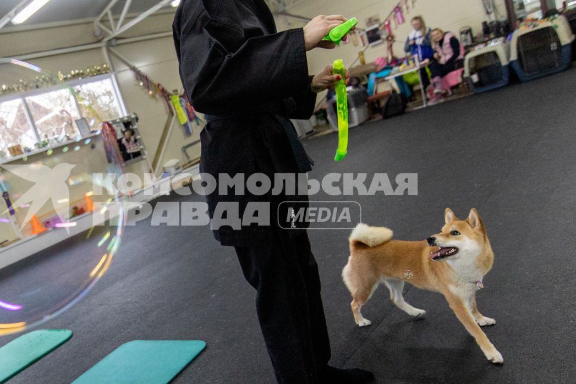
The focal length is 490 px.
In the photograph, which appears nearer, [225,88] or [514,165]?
[225,88]

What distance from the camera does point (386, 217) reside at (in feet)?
14.4

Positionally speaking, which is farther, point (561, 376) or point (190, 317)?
point (190, 317)

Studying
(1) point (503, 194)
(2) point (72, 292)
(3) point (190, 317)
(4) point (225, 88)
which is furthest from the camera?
(1) point (503, 194)

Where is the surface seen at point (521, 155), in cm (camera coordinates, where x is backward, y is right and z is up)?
(-479, 203, 32)

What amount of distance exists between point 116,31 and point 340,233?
7.61 metres

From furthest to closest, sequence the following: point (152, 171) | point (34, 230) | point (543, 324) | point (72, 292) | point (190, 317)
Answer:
point (152, 171) > point (34, 230) > point (190, 317) > point (72, 292) > point (543, 324)

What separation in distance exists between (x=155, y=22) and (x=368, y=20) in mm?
5498

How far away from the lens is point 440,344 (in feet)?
7.39

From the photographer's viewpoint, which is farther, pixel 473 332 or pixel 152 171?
pixel 152 171

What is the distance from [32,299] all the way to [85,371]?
0.71 metres

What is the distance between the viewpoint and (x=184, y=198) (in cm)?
789

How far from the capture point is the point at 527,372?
1923 mm

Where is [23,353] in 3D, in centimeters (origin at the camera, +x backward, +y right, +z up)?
(-328, -194, -119)

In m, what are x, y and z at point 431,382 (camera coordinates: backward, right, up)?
(-1.99, 0.53, -0.74)

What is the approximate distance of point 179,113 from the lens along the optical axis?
11124mm

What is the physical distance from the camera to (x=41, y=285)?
421cm

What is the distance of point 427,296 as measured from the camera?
277 centimetres

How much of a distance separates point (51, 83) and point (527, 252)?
8.95 feet

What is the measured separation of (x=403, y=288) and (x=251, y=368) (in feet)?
2.96

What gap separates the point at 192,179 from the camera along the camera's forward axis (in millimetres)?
2626

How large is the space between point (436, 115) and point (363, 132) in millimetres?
1388

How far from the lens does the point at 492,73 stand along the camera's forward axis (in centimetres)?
1013
